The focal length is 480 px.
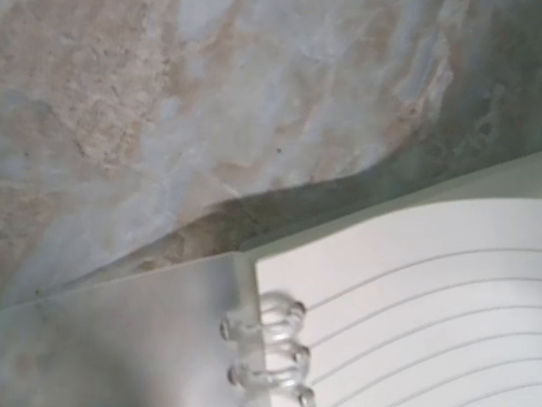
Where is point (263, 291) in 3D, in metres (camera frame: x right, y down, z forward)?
(-0.003, 0.019, 0.114)

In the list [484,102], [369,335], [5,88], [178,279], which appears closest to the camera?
[5,88]

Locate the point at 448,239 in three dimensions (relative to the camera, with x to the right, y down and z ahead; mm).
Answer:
(41, 9, 141)

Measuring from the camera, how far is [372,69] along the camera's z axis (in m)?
0.132

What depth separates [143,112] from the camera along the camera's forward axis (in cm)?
9.7

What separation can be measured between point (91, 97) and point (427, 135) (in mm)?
91

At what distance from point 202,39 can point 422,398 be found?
4.14 inches

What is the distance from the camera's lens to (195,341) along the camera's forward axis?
10.8 centimetres

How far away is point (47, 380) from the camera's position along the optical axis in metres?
0.088

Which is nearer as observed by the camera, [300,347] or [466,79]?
[300,347]

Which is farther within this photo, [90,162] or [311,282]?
[311,282]

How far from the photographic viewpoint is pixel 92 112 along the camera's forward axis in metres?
0.091

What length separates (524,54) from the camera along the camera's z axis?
0.165 m

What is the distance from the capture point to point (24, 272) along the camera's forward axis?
84mm

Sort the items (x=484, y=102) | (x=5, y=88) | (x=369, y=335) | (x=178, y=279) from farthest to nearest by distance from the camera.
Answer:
1. (x=484, y=102)
2. (x=369, y=335)
3. (x=178, y=279)
4. (x=5, y=88)

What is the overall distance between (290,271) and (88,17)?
0.068 metres

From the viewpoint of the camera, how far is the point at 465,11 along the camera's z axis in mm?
150

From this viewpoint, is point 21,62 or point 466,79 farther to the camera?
point 466,79

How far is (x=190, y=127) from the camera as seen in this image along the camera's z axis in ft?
0.340

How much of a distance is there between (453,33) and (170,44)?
0.268 ft

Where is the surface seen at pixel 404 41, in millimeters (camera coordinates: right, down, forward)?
(30, -38, 138)

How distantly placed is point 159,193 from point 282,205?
1.24 inches
